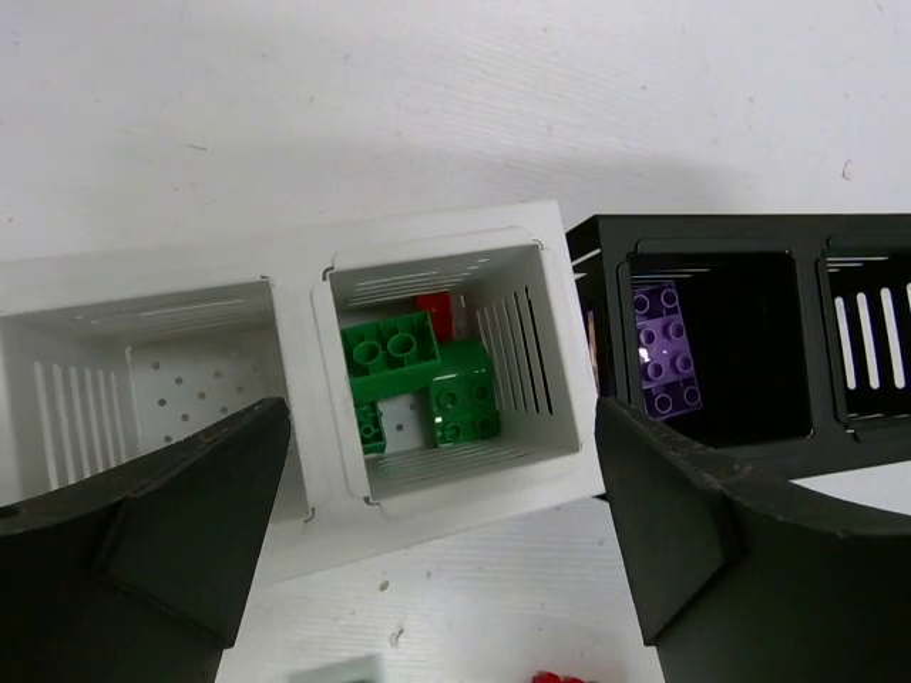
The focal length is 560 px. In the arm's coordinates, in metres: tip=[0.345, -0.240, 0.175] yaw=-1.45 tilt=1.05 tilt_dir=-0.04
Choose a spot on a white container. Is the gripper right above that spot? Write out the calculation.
White container: pixel (131, 349)
Where the gripper would land: (377, 419)
Offset right in the picture ≈ -0.114 m
Offset up in the picture ≈ 0.033 m
Picture right, in the arm's axes = (cos(yaw), sin(yaw)) = (cos(-1.45), sin(-1.45)) = (0.121, -0.993)
Picture up, in the arm's axes = (-sin(yaw), cos(yaw)) = (0.993, 0.121)
Move = offset right × picture right + offset up × picture up = -0.114 × (0.121, -0.993) + 0.033 × (0.993, 0.121) = (0.019, 0.117) m
Goal = tip + move = (0.345, -0.240) + (0.019, 0.117) = (0.364, -0.123) m
Length of the move = √(0.019² + 0.117²) = 0.119 m
Lined up (within 0.02 m)? 0.119 ≥ 0.02, so no
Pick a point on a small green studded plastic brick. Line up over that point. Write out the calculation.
Small green studded plastic brick: pixel (463, 404)
Where the gripper would land: (377, 419)
Offset right in the picture ≈ 0.039 m
Offset up in the picture ≈ 0.007 m
Picture right, in the arm's axes = (cos(yaw), sin(yaw)) = (cos(-1.45), sin(-1.45)) = (0.121, -0.993)
Picture up, in the arm's axes = (-sin(yaw), cos(yaw)) = (0.993, 0.121)
Move = offset right × picture right + offset up × picture up = 0.039 × (0.121, -0.993) + 0.007 × (0.993, 0.121) = (0.012, -0.038) m
Goal = tip + move = (0.345, -0.240) + (0.012, -0.038) = (0.357, -0.278) m
Length of the move = √(0.012² + (-0.038)²) = 0.040 m
Lined up to begin with (within 0.02 m)? 0.040 ≥ 0.02, so no
